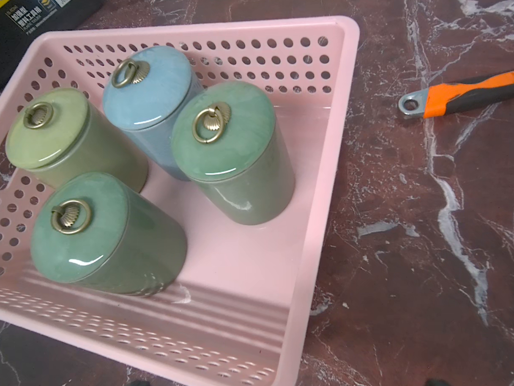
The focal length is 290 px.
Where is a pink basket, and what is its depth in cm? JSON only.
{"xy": [214, 335], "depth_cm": 24.5}
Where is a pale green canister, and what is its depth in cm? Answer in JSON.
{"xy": [62, 141], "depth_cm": 23.1}
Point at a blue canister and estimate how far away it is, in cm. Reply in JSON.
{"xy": [153, 84], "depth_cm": 22.3}
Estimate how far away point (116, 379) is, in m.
0.253
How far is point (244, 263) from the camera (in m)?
0.259
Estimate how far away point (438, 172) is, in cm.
25.0
